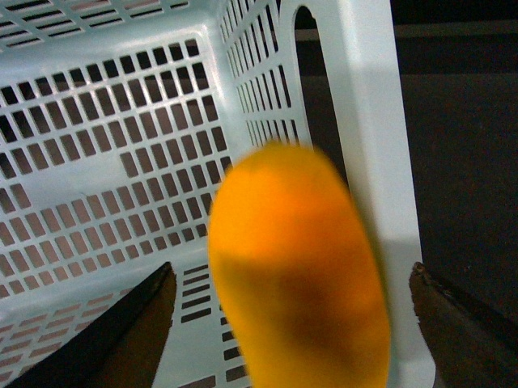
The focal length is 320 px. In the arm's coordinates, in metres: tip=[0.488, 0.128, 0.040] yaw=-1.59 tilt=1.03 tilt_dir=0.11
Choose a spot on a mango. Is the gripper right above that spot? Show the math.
Mango: at (295, 275)
Spot straight below the gripper: (288, 278)
Gap right in the picture ≈ 0.003 m
Gap up in the picture ≈ 0.001 m
Picture right, in the arm's axes = (cos(yaw), sin(yaw)) = (cos(-1.59), sin(-1.59)) = (-0.019, -1.000)
Picture up, in the arm's axes = (-sin(yaw), cos(yaw)) = (1.000, -0.019)
Move = gap right × picture right + gap up × picture up = 0.003 × (-0.019, -1.000) + 0.001 × (1.000, -0.019) = (0.001, -0.003) m
Target = tip + move = (0.488, 0.128) + (0.001, -0.003) = (0.489, 0.125) m
Distance to move = √(0.001² + (-0.003)²) = 0.003 m
Lined up (within 0.02 m)? 0.003 < 0.02, so yes
